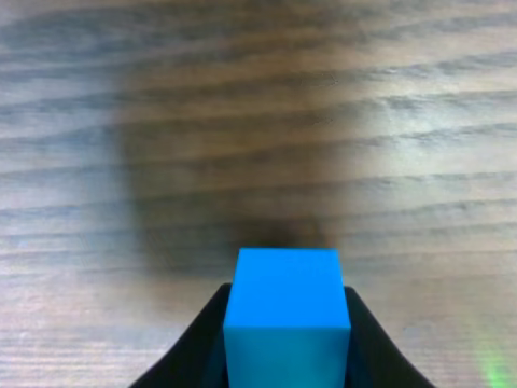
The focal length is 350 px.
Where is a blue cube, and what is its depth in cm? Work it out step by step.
Position in the image: (288, 324)
Edges: (225, 317), (348, 317)
Span in pixels = 348 − 225 = 123 px
Real span ≈ 2.5 cm
Distance = focal length × real span / span in pixels = 350 × 2.5 / 123 = 7.1 cm
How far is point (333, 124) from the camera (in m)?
0.083
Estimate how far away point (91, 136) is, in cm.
8.3
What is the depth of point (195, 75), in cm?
7.7
